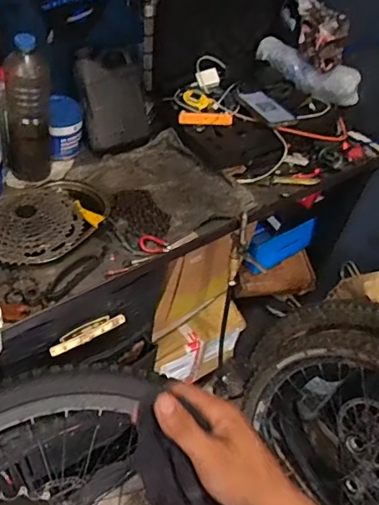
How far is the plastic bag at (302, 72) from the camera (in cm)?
112.9
